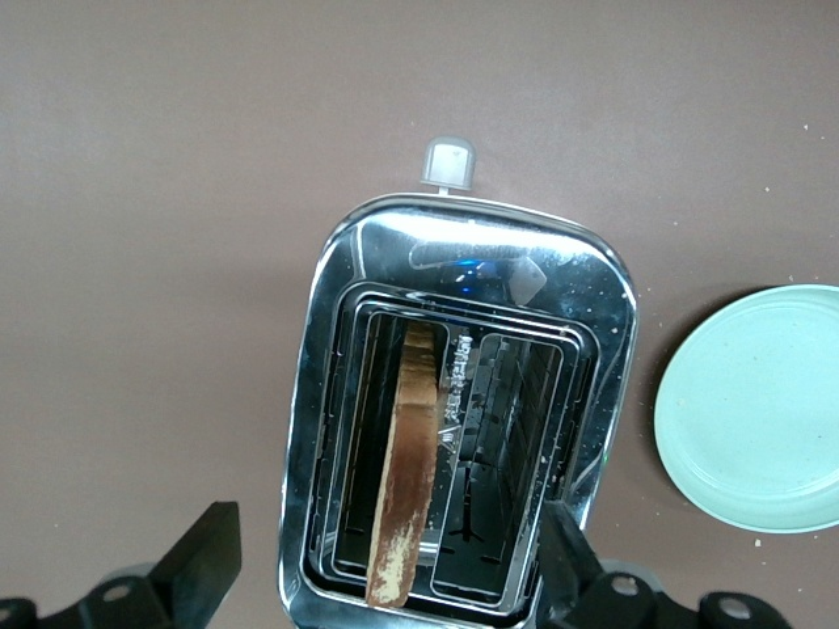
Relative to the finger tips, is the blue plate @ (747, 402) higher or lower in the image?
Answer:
Higher.
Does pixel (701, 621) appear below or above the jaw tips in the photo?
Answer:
Below.
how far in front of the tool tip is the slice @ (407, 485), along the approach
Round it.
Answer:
Approximately 3 centimetres.
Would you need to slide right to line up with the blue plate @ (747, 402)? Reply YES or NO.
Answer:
YES.
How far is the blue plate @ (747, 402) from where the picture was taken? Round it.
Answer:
Approximately 40 centimetres.
